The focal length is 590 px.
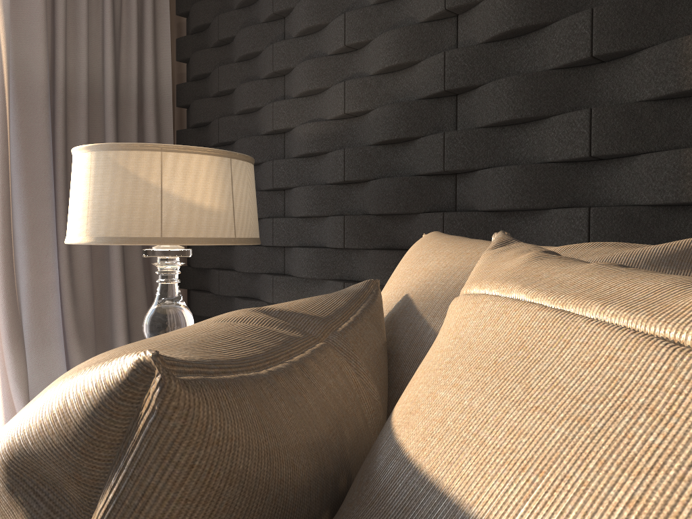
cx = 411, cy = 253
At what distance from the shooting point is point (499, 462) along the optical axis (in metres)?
0.24

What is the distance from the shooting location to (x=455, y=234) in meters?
1.46

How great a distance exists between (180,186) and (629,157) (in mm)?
968

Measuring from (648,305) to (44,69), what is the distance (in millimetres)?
2574

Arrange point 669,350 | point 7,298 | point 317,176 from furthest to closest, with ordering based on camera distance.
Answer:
point 7,298 → point 317,176 → point 669,350

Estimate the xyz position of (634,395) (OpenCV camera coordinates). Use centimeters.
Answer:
(9, 6, 23)

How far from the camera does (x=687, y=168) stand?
3.47 feet

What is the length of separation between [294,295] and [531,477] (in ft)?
6.00

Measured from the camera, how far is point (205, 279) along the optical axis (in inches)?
98.9

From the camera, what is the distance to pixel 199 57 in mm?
2442

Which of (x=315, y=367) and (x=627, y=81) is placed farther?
(x=627, y=81)

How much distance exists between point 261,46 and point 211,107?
0.42m

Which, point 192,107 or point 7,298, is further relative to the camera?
point 192,107

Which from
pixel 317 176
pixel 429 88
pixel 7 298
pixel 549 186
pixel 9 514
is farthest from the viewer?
pixel 7 298

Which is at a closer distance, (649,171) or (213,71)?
(649,171)

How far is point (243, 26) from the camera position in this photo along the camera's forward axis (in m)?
2.24

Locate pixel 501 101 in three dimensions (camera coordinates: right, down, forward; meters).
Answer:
(0.20, -0.35, 1.35)

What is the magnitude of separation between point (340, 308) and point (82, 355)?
6.91 feet

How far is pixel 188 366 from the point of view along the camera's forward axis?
0.79 feet

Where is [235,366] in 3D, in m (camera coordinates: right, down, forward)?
(-0.09, 0.06, 0.31)

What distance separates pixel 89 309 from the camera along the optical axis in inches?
93.3

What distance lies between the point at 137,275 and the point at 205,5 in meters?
1.15

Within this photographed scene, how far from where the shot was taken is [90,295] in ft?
7.81
